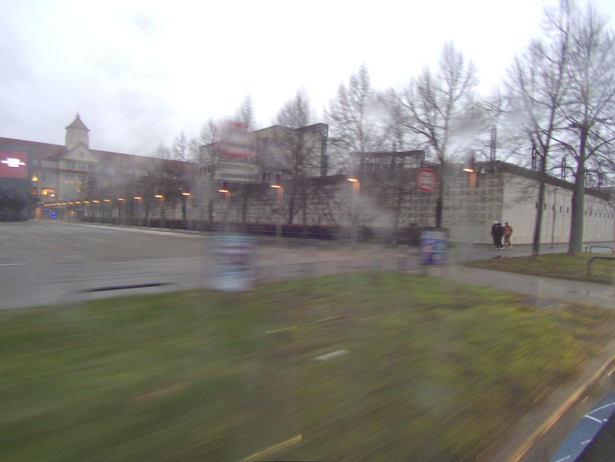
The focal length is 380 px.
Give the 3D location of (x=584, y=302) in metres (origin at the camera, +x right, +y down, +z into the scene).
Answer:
(5.34, 1.32, 7.64)

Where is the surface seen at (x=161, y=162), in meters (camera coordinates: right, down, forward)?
(-19.50, -8.74, 49.88)

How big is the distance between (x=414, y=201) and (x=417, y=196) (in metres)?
0.50

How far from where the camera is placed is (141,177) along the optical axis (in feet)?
188

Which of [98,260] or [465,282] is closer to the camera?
[465,282]

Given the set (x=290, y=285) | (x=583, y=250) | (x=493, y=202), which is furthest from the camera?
(x=493, y=202)

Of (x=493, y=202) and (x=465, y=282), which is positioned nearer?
(x=465, y=282)

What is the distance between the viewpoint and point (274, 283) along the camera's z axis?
8.00 m

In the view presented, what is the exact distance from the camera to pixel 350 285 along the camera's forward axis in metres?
8.11

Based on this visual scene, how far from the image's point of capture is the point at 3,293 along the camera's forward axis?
6462 millimetres

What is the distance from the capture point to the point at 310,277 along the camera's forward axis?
8.88 meters

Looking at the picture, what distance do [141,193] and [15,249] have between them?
2754cm

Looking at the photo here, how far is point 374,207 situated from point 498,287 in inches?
1193

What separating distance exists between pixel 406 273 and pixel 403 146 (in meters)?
11.8

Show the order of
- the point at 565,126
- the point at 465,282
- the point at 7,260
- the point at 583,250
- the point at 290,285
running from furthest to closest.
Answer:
the point at 583,250 → the point at 565,126 → the point at 7,260 → the point at 465,282 → the point at 290,285

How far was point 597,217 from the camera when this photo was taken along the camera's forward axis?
48.6 m

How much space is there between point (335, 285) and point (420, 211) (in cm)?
2868

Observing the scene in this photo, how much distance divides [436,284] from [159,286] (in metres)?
6.03

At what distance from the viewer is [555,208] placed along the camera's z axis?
124 ft

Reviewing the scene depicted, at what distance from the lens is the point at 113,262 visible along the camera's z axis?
10234 mm

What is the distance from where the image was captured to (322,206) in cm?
4422

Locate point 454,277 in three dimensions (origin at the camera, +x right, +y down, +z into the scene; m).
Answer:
(3.92, 1.19, 10.42)

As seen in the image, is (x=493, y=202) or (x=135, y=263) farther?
(x=493, y=202)
